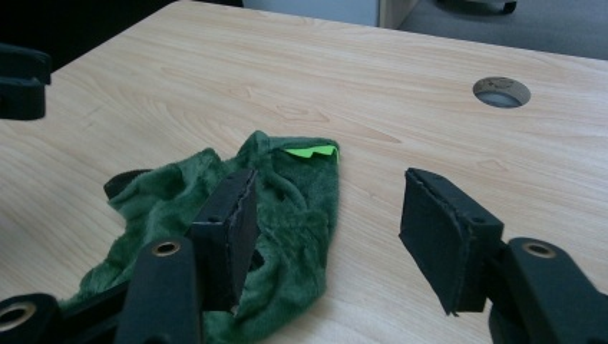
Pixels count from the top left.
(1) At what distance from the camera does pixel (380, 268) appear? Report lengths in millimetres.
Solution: about 205 millimetres
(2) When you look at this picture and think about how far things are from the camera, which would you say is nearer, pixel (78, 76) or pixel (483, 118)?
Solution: pixel (483, 118)
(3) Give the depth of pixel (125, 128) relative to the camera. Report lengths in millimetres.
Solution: about 339 millimetres
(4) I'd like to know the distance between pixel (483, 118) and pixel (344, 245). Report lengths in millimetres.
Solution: about 178 millimetres
